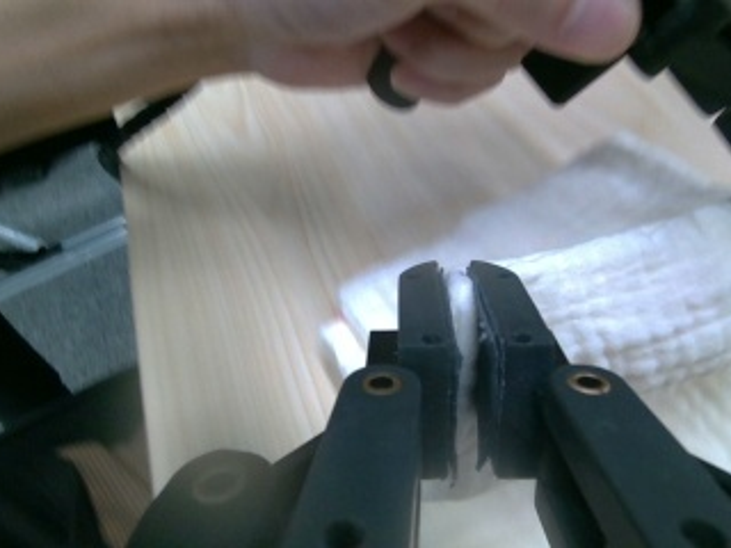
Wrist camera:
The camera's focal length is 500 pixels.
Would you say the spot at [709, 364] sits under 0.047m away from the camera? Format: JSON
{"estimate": false}
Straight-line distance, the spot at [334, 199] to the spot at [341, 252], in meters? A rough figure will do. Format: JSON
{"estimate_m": 0.03}
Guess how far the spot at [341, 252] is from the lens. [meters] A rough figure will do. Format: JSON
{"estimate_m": 0.22}
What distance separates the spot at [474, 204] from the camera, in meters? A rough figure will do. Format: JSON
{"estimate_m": 0.22}
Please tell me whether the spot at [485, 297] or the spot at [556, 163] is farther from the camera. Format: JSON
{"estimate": "spot at [556, 163]"}
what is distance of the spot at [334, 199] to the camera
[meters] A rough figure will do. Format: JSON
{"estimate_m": 0.24}
